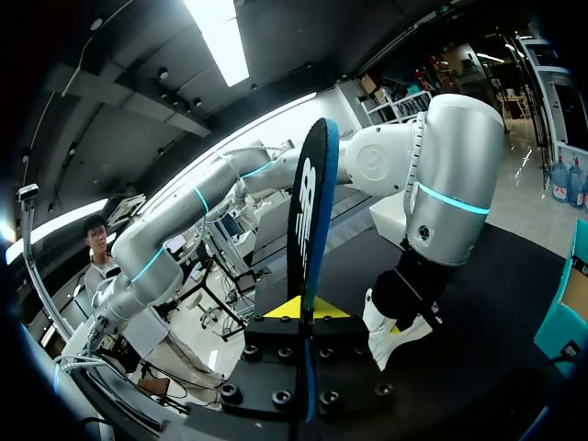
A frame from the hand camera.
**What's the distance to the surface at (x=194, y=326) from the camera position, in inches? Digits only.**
94.1

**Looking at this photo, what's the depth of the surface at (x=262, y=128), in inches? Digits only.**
165.0

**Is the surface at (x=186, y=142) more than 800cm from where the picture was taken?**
Nope.

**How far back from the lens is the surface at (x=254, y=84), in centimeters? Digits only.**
352.1

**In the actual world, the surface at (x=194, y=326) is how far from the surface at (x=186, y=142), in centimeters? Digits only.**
420.5

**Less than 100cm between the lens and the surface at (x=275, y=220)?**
Nope.

